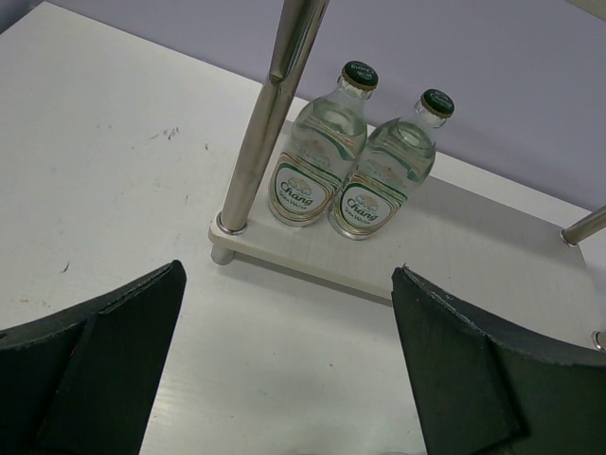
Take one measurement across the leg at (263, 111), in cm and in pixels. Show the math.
True span ≈ 2.2 cm
Edges: (253, 108), (284, 119)
Apparent span = sqrt((284 - 253)^2 + (119 - 108)^2) = 33 px
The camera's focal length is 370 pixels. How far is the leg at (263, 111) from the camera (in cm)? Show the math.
Distance = focal length * true span / apparent span = 370 * 2.2 / 33 = 24.7 cm
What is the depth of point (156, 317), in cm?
12.2
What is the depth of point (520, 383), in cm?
6.3
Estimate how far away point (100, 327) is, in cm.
8.8
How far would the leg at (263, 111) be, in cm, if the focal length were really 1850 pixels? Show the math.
Distance = focal length * true span / apparent span = 1850 * 2.2 / 33 = 123.3 cm
